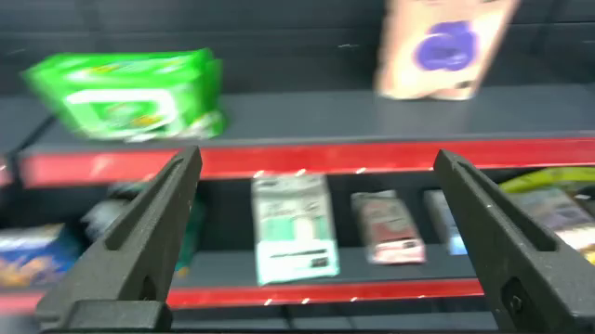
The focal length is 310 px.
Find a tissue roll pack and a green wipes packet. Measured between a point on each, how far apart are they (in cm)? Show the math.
Tissue roll pack: at (442, 32), depth ≈ 41.1 cm
Green wipes packet: at (128, 96), depth ≈ 38.2 cm
Gap in the image plane ≈ 42.0 cm
Depth gap = 41.1 - 38.2 = 2.9 cm
Distance = sqrt(gap in the image plane^2 + depth gap^2) = sqrt(42.0^2 + 2.9^2) = 42.1 cm
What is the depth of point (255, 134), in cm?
42.1
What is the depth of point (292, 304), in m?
1.014
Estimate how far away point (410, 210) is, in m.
0.833
